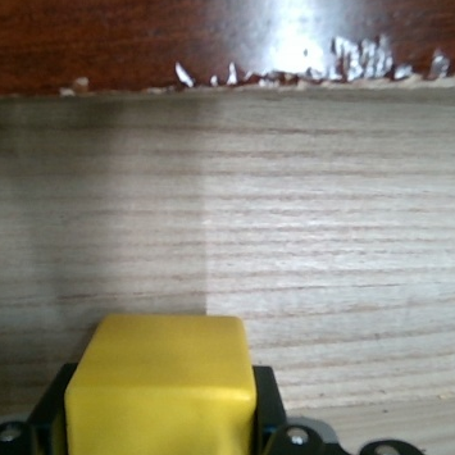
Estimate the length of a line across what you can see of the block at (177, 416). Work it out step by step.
Actual span: about 4.7 cm
Endpoints: (67, 416), (251, 416)
Span in the image = 251 - 67 = 184 px
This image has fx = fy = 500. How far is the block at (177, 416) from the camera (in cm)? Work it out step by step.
Distance = focal length * actual span / span in the image = 500 * 4.7 / 184 = 12.8 cm
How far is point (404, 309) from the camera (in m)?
0.212
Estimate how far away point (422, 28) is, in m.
0.107
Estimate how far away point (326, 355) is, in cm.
21.1
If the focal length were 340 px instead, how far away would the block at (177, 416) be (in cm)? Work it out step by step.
Distance = focal length * actual span / span in the image = 340 * 4.7 / 184 = 8.7 cm
